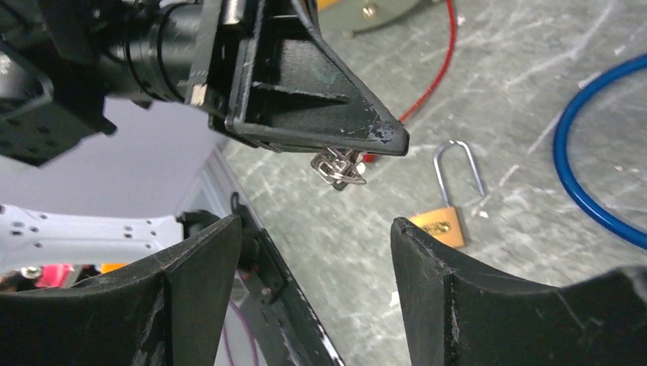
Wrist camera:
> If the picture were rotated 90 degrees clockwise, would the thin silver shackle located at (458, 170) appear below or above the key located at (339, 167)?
Below.
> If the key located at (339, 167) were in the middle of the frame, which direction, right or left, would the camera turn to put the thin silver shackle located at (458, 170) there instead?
Right.
